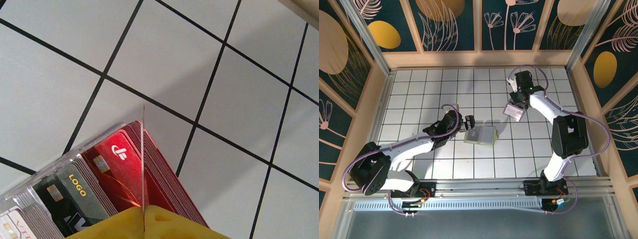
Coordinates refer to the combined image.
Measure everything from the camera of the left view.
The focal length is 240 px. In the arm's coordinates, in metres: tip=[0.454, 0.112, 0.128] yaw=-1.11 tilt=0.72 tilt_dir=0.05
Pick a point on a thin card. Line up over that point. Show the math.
Thin card: pixel (143, 159)
Where the gripper would land: (113, 205)
Error right in the image ≈ 0.010 m
Error up in the image ≈ 0.025 m
Image right, in the arm's axes = (cos(yaw), sin(yaw)) = (cos(-1.11), sin(-1.11)) = (0.445, -0.896)
Image up, in the arm's axes = (-sin(yaw), cos(yaw)) = (0.896, 0.445)
Move = error right × image right + error up × image up = 0.010 × (0.445, -0.896) + 0.025 × (0.896, 0.445) = (0.027, 0.002) m
New position = tip + move = (0.454, 0.112) + (0.027, 0.002) = (0.481, 0.114) m
Distance to move = √(0.027² + 0.002²) = 0.027 m
Lined up already (within 0.02 m)? 0.027 ≥ 0.02, so no
